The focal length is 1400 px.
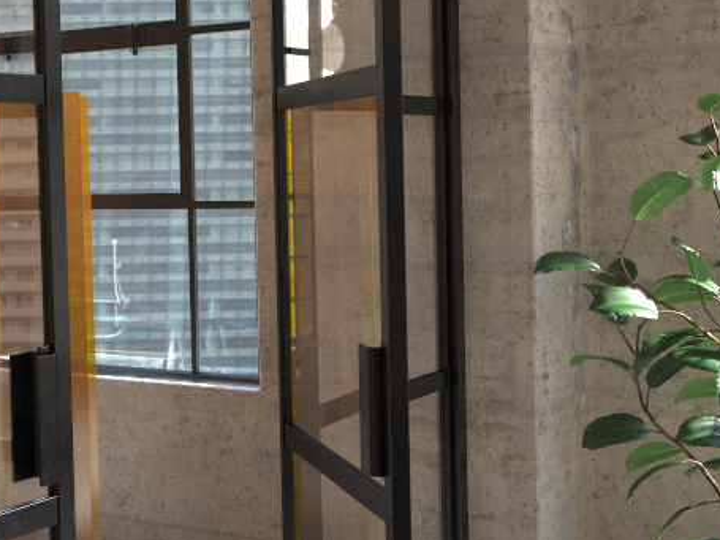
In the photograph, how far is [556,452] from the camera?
407 centimetres

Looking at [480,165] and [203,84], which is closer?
[480,165]

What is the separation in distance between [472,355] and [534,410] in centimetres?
23

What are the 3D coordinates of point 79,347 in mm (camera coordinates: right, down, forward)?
(-856, 239, 4244)

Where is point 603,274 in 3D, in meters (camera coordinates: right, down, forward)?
(0.62, 0.01, 3.71)

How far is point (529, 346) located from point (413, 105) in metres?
0.74

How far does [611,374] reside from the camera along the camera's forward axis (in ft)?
14.1

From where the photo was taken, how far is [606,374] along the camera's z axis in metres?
4.29

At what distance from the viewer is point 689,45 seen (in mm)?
4103

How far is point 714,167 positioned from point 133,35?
93.5 inches

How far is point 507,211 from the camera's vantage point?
393 cm

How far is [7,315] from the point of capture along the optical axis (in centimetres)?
238

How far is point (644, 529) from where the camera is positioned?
14.0ft

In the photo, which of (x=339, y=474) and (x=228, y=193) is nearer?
(x=339, y=474)

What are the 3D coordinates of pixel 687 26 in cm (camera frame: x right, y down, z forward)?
(92, -69, 410)

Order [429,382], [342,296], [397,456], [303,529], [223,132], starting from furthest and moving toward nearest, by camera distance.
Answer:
[223,132]
[429,382]
[303,529]
[342,296]
[397,456]

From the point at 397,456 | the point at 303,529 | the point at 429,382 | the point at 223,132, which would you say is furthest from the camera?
the point at 223,132

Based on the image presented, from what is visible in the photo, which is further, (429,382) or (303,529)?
(429,382)

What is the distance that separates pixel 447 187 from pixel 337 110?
49.6 inches

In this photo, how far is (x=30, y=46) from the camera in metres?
2.42

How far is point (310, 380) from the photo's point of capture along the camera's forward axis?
3.00 meters

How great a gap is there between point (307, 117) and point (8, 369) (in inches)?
34.8

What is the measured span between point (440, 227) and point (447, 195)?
0.29ft
